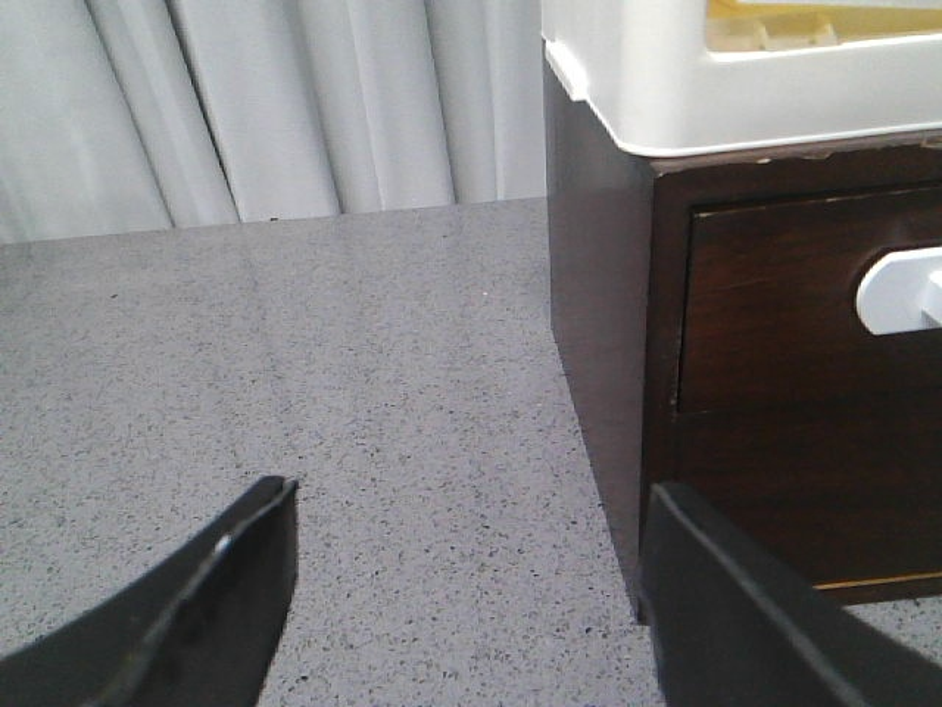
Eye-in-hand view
how far from the white plastic tray at x=707, y=89 are the gripper tips right now
(in mm) 154 millimetres
